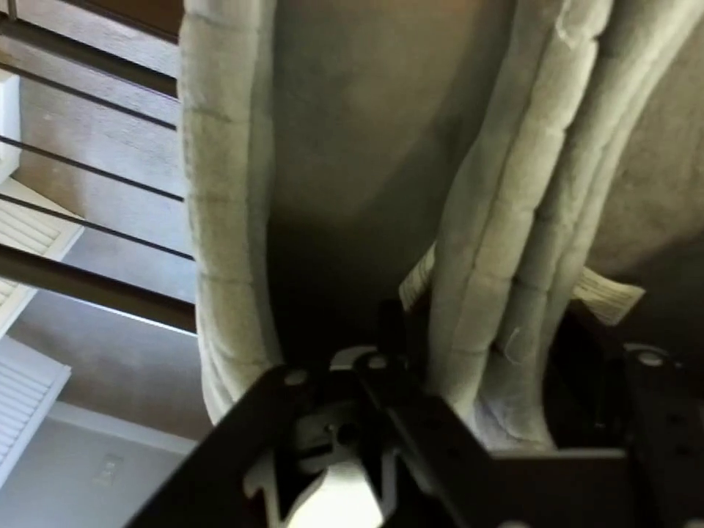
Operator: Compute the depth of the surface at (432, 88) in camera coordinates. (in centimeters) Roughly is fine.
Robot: 13 centimeters
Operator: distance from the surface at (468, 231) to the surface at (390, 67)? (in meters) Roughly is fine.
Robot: 0.04 meters
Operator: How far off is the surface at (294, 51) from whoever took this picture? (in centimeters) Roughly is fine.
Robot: 13 centimeters
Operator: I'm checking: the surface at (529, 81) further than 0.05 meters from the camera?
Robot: Yes
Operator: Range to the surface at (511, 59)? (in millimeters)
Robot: 117 millimeters
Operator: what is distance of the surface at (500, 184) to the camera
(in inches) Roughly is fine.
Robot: 5 inches
